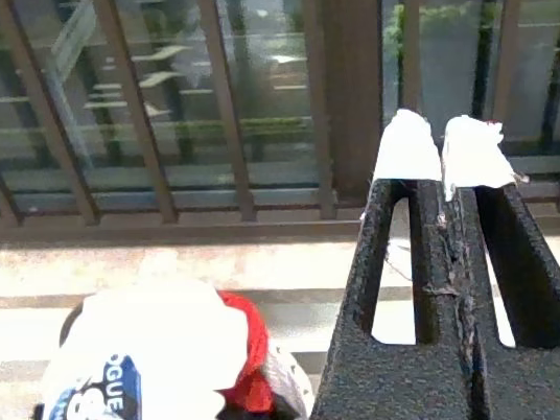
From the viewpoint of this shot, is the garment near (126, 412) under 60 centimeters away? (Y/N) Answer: N
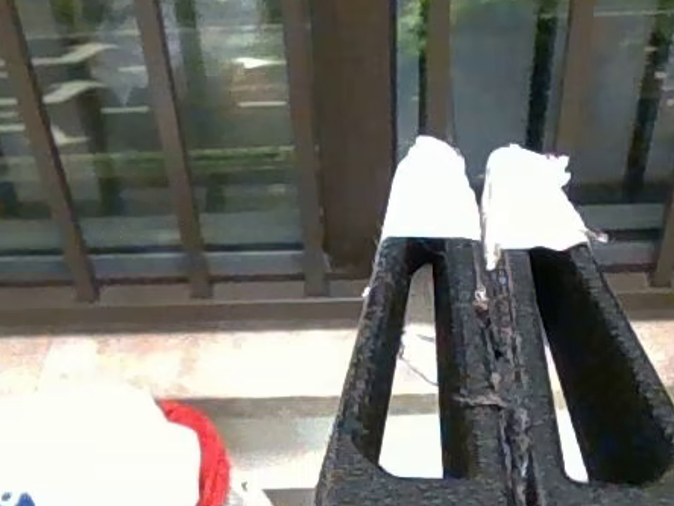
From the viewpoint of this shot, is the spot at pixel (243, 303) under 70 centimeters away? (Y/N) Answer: N
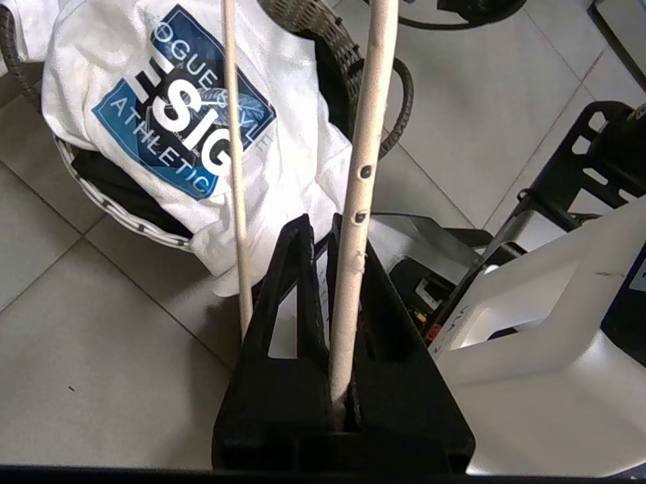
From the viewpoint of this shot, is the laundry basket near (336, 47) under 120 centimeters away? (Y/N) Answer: Y
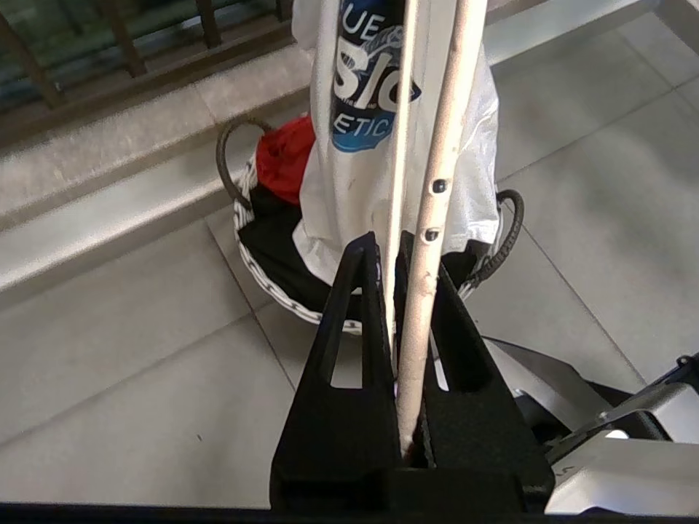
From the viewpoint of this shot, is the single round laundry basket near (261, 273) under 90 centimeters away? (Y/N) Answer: Y
